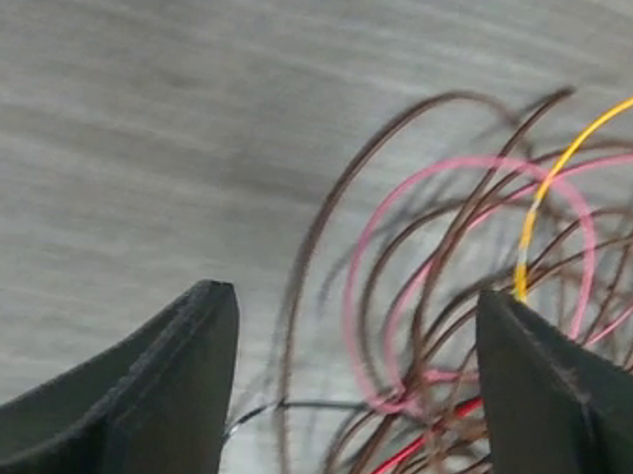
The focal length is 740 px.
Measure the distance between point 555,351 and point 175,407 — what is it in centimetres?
5.4

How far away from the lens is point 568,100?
0.654ft

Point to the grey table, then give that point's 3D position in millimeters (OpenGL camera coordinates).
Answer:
[53,45], at (-60, 43, -170)

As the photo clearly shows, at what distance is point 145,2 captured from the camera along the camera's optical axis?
0.563 ft

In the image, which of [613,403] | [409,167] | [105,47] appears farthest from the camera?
[409,167]

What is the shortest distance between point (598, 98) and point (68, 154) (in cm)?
14.1

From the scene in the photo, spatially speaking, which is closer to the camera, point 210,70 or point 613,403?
point 613,403

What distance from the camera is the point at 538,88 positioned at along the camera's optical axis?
0.197 m

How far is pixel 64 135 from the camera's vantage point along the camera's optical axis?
175 mm

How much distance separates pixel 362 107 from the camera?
188 mm

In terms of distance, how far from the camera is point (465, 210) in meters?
0.194

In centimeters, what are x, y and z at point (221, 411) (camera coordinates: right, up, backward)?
(-1.7, -3.2, -13.9)

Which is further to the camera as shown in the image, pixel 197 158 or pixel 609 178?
pixel 609 178

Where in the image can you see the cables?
[519,251]

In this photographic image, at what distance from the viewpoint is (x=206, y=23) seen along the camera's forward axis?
0.175 metres

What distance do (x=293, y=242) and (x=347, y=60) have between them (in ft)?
0.159

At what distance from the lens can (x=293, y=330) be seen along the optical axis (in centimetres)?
19.8

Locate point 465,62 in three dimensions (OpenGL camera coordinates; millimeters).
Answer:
(39, 46, -191)

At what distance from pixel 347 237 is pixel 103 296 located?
63mm
